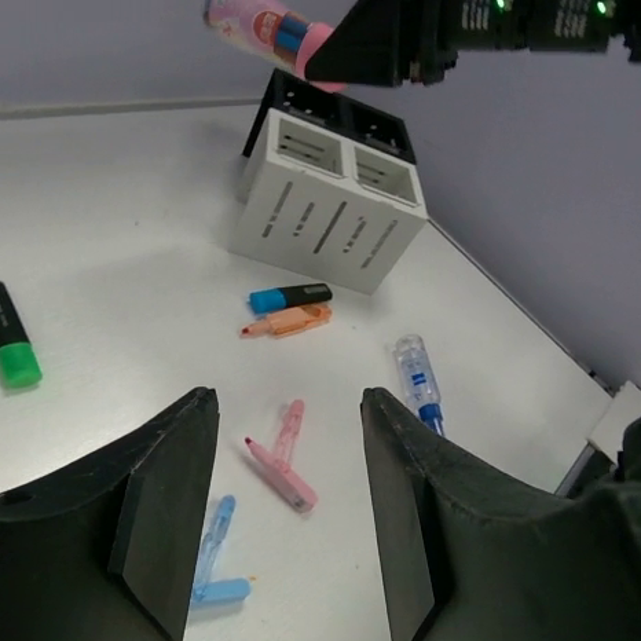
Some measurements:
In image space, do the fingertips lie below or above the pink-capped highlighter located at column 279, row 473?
Above.
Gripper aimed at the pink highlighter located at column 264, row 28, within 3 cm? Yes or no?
No.
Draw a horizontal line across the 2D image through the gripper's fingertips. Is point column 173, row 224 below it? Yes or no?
No.
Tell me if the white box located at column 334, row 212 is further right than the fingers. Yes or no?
Yes.
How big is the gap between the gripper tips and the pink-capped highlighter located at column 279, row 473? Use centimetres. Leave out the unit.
30.8
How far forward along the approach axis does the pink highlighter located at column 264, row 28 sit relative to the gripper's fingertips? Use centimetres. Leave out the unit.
35.5
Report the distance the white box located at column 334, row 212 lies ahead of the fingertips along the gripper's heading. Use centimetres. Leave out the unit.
38.0
